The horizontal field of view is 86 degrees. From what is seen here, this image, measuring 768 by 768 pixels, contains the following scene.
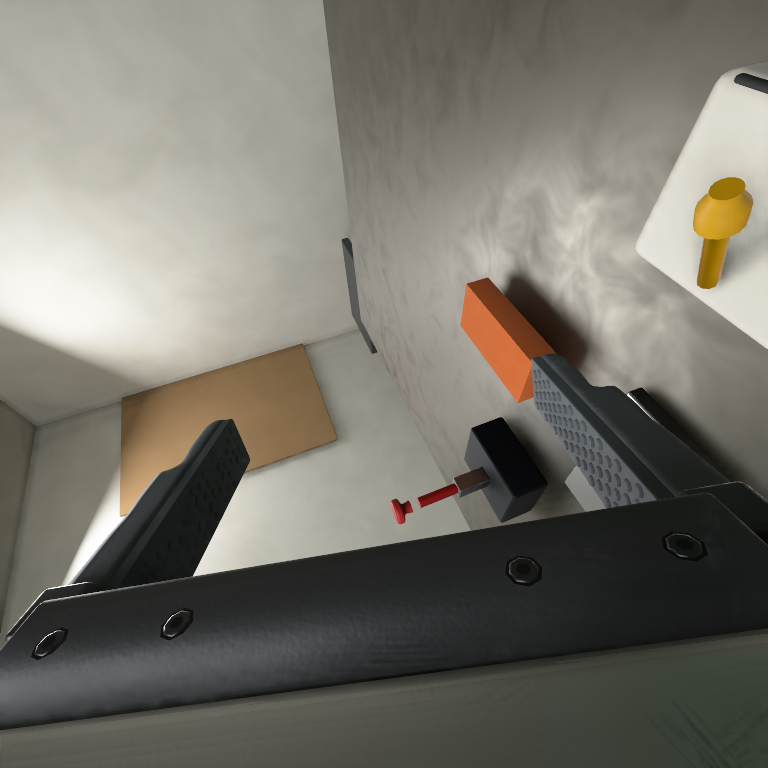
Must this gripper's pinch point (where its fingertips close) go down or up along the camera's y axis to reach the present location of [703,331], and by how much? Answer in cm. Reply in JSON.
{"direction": "up", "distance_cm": 4.7}

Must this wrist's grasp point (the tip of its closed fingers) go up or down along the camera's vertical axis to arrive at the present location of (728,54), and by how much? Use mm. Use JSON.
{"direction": "up", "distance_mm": 189}

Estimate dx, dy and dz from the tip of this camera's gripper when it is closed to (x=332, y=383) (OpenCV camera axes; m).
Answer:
(-0.390, -0.014, 2.925)

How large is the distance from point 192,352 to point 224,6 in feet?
6.546

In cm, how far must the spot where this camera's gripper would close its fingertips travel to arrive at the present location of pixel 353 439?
265.1

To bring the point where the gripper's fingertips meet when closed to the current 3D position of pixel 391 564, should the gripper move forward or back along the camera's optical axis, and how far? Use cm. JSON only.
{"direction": "back", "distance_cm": 9.2}

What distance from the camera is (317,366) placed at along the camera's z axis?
125.57 inches

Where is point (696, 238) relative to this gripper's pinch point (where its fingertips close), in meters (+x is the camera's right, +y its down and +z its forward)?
(0.172, -0.090, 0.070)

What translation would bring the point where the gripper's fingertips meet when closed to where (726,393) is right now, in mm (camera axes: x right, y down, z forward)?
(237, -4, 128)

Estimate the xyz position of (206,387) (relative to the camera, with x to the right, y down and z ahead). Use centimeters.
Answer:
(-134.1, 2.6, 306.8)

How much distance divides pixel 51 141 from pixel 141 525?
252.9cm

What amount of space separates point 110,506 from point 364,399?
1.756 meters

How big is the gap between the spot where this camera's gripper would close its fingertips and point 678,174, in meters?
0.214

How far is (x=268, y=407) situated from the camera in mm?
2929

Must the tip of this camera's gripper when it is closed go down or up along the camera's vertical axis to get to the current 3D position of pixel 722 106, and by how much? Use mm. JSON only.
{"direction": "up", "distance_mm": 142}

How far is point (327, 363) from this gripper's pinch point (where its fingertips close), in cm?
308.9

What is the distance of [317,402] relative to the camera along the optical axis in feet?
9.636

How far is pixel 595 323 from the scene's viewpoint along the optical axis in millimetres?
376

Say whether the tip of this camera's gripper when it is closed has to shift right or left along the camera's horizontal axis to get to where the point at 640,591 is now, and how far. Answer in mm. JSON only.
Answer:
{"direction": "right", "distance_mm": 32}

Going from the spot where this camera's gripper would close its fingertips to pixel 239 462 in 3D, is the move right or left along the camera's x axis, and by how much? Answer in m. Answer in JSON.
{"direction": "left", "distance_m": 0.053}
